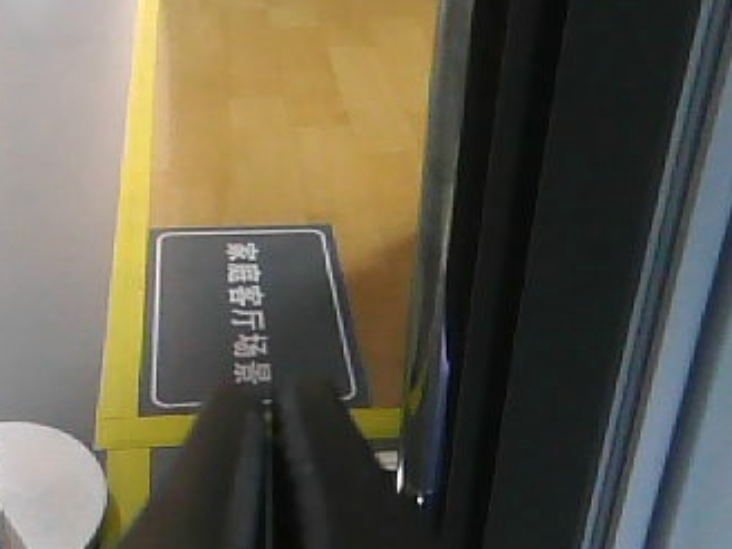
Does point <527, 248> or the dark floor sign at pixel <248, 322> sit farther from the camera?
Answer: I think the dark floor sign at pixel <248, 322>.
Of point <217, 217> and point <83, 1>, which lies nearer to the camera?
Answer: Point <217, 217> is in front.
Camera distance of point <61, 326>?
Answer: It's about 1.64 m away.
